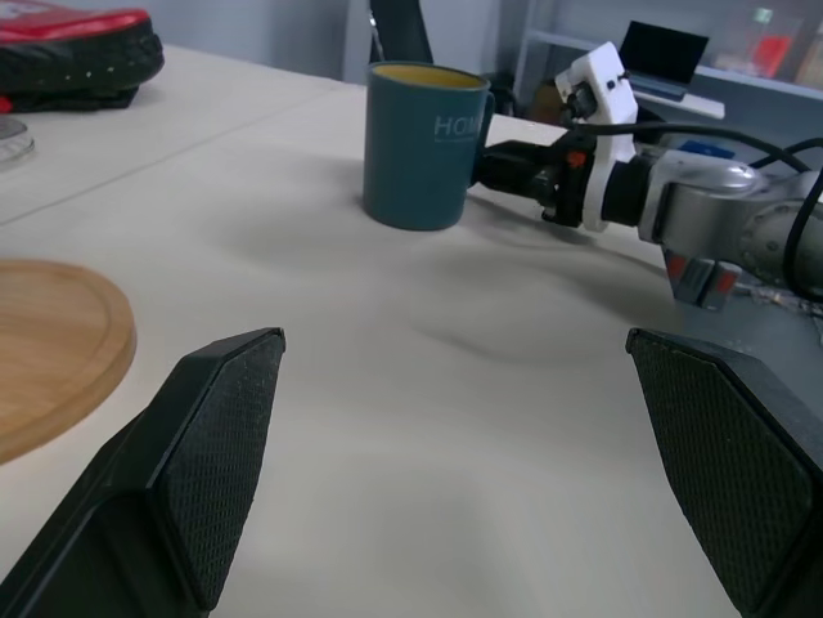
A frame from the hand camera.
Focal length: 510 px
3.7 centimeters of clearance, enough for the mug? (yes/no) No.
Work out how long the mug is. 11.7 centimeters.
